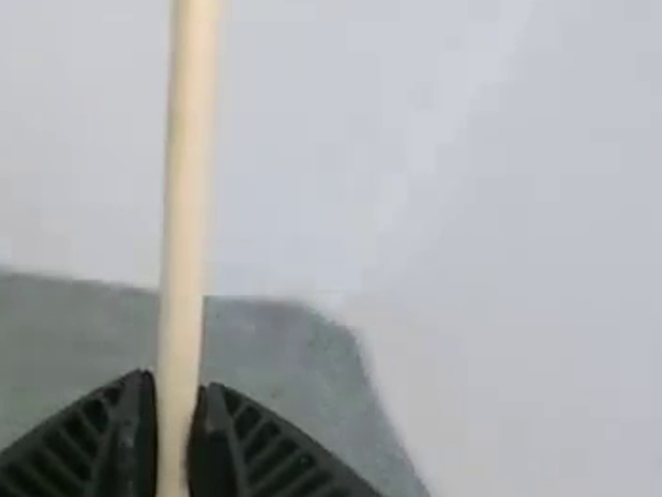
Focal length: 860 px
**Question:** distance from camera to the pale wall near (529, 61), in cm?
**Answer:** I'd say 59.2 cm.

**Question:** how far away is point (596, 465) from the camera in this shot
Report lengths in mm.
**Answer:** Roughly 534 mm.

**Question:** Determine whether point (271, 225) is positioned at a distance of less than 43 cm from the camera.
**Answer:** nope

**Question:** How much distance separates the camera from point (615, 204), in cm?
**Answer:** Depth: 53.5 cm.

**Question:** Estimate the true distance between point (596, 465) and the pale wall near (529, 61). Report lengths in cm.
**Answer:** Approximately 26.2 cm.

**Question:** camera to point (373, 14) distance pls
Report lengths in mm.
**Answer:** I'd estimate 567 mm.

